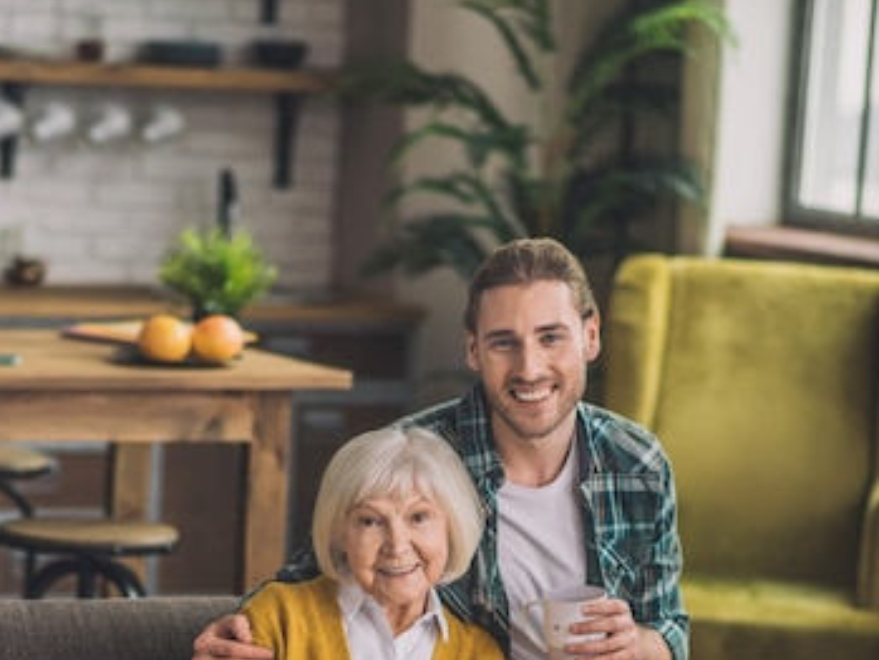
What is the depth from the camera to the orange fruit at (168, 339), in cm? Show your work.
Edges: (137, 340), (192, 340)
Physical size across the view ~ 10.9 cm
Apparent size = 192 - 137 = 55 px
Focal length ~ 2630 px
Depth = focal length * physical size / apparent size = 2630 * 10.9 / 55 = 521.2 cm
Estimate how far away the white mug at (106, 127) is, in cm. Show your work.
Edges: (87, 126), (132, 125)
Physical size across the view ~ 12.6 cm
Apparent size = sqrt((132 - 87)**2 + (126 - 125)**2) = 45 px
Depth = focal length * physical size / apparent size = 2630 * 12.6 / 45 = 736.4 cm
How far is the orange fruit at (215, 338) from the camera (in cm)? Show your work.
Edges: (191, 340), (246, 340)
Physical size across the view ~ 10.9 cm
Apparent size = 246 - 191 = 55 px
Depth = focal length * physical size / apparent size = 2630 * 10.9 / 55 = 521.2 cm
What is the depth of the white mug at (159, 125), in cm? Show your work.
Edges: (140, 128), (184, 128)
Physical size across the view ~ 12.4 cm
Apparent size = 184 - 140 = 44 px
Depth = focal length * physical size / apparent size = 2630 * 12.4 / 44 = 741.2 cm
